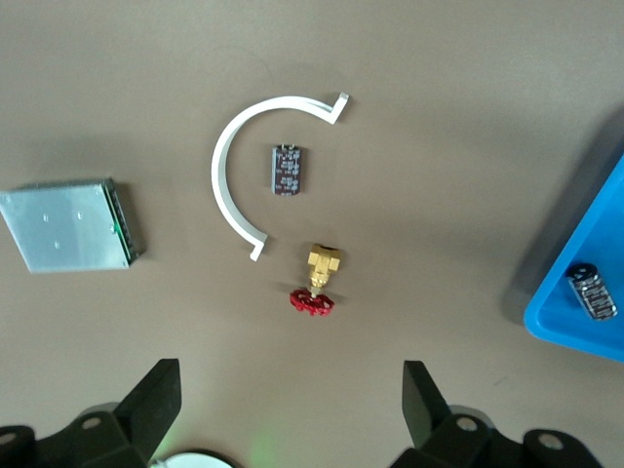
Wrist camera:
Where along the depth axis is pixel <350, 207>, counting from the camera?
=> Approximately 41.1 cm.
Depth of pixel <15, 292> minus depth of pixel <210, 175>?
=> Pixel <15, 292> is 9.3 cm farther back.
Could you work out the distance between pixel <426, 54> and pixel <350, 207>?
=> About 16.4 cm apart.
From the camera, how far is pixel <426, 54>?
=> About 34.3 cm.
Give me the range from the camera to pixel <375, 286>.
=> It's about 45.0 cm away.
Using depth, how far is pixel <56, 131> from pixel <15, 292>?
=> Around 24.7 cm.
What's the distance from my viewpoint to pixel <56, 131>?
=> Looks like 40.7 cm.
